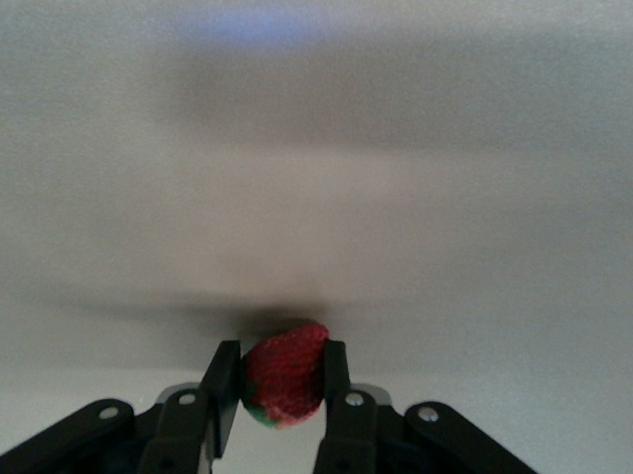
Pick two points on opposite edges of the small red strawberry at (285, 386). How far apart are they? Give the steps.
Actual size ~ 3.1 cm
Opposite edges: (285, 333), (285, 427)
Size in the image = 427 - 333 = 94 px
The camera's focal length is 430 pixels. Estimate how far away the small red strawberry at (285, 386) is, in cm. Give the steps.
Depth = focal length * actual size / size in the image = 430 * 3.1 / 94 = 14.2 cm
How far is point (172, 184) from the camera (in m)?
0.134
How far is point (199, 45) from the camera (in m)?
0.116
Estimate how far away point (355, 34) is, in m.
0.116
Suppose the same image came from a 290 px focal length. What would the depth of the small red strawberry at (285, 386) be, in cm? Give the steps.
Depth = focal length * actual size / size in the image = 290 * 3.1 / 94 = 9.6 cm
